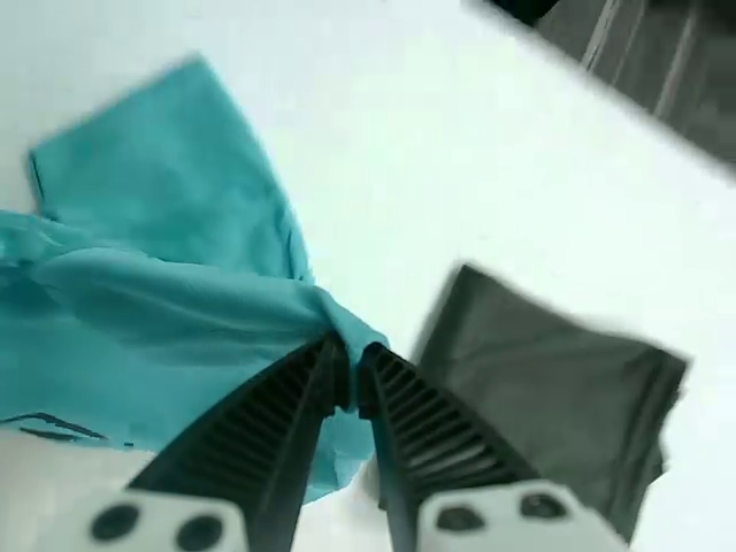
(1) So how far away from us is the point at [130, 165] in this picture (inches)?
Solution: Roughly 11.9 inches.
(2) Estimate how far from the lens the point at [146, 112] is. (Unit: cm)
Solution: 31.0 centimetres or so.
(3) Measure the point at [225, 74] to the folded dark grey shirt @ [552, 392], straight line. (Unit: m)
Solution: roughly 0.287 metres
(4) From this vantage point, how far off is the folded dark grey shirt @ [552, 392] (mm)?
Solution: It's 329 millimetres away.
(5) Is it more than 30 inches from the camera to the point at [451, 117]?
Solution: No.
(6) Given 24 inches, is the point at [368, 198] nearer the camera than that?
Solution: Yes.
